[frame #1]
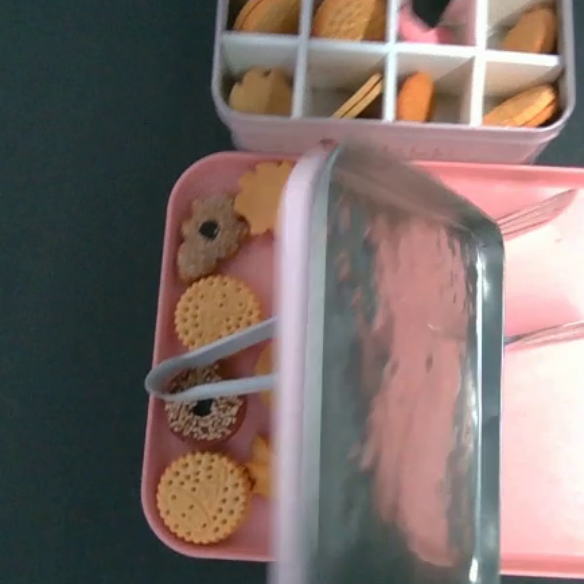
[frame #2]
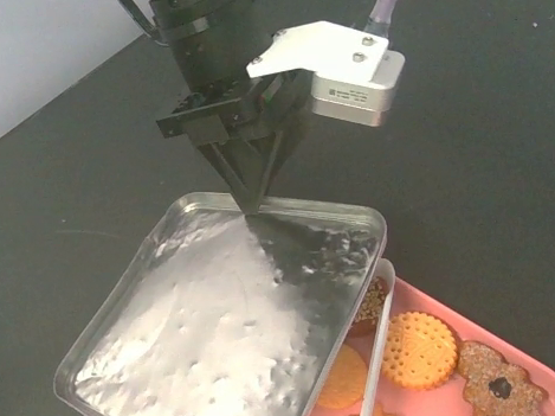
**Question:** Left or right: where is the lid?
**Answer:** left

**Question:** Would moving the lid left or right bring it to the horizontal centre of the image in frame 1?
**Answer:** left

